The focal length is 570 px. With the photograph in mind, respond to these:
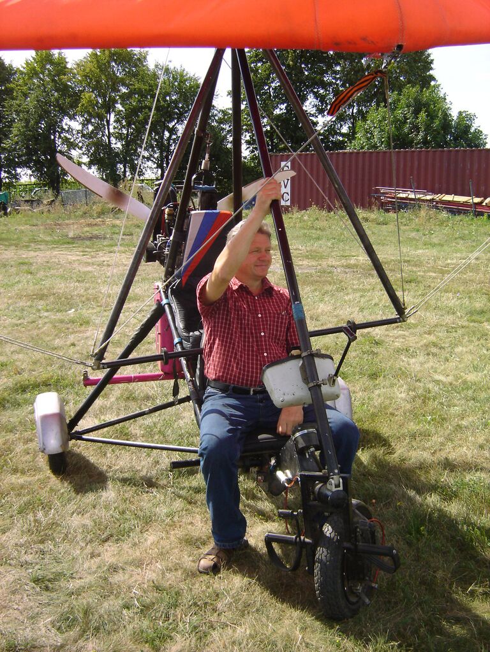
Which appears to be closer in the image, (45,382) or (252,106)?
(252,106)

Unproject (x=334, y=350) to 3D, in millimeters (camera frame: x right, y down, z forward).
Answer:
(810, 219, 5184)

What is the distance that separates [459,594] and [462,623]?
0.16 meters

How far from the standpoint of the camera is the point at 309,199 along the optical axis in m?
20.2

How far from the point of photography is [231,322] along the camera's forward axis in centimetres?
266

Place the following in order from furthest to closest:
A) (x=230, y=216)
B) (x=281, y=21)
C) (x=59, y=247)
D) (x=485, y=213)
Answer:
(x=485, y=213) → (x=59, y=247) → (x=230, y=216) → (x=281, y=21)

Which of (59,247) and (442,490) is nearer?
(442,490)

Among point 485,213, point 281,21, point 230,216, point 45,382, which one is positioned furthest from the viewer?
point 485,213

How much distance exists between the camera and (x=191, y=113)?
274cm

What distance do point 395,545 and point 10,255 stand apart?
10418mm

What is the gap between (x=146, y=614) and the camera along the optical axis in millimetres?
2199

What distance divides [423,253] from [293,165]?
931 cm

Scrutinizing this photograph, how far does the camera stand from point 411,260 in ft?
32.6

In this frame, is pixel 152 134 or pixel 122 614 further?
pixel 152 134

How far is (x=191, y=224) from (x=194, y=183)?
670mm

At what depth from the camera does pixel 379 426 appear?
372 centimetres

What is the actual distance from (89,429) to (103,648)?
1411 mm

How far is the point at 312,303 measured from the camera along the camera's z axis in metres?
6.89

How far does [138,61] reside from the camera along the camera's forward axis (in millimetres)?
32906

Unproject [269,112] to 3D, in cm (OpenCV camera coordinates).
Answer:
(105, -910, 2442)

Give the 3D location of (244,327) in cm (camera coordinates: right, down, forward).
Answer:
(0, 1, 267)

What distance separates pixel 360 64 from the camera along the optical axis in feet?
76.4

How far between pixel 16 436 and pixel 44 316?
10.2 ft
